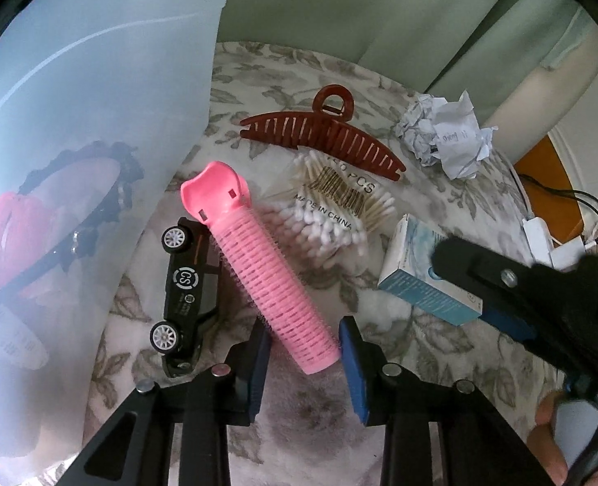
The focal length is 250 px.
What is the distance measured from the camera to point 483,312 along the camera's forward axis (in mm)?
140

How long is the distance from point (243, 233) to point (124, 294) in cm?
7.9

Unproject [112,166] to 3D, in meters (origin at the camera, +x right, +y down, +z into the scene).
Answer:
(-0.081, -0.034, 0.084)

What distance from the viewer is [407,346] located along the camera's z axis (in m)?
0.134

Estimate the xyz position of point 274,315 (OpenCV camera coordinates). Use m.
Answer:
(-0.011, 0.031, 0.104)

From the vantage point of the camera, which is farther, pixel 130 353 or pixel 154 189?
pixel 154 189

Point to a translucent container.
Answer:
(91,112)

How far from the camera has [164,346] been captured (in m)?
0.080

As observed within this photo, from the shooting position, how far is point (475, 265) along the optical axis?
0.266 feet

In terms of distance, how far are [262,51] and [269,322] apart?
1.138ft

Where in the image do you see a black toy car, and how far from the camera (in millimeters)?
(187, 293), 96 millimeters

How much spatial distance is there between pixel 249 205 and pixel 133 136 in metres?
0.067

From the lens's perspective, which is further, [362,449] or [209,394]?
[362,449]

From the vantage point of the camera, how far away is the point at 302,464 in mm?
92

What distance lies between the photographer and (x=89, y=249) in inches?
3.29

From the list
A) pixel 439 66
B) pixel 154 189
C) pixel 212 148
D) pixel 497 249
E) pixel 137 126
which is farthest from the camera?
pixel 439 66

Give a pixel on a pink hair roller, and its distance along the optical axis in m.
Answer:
[259, 264], 0.104 m

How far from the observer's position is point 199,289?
0.325ft

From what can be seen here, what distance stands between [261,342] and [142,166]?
107mm

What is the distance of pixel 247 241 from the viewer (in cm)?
10.4
